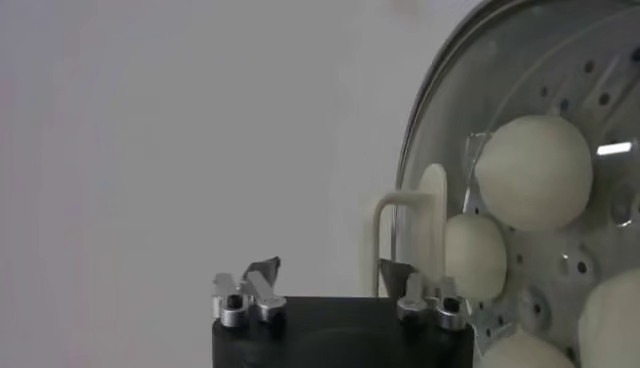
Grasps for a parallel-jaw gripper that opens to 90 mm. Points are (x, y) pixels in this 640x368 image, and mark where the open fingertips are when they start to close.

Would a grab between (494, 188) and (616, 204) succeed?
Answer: Yes

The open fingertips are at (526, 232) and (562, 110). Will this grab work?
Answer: Yes

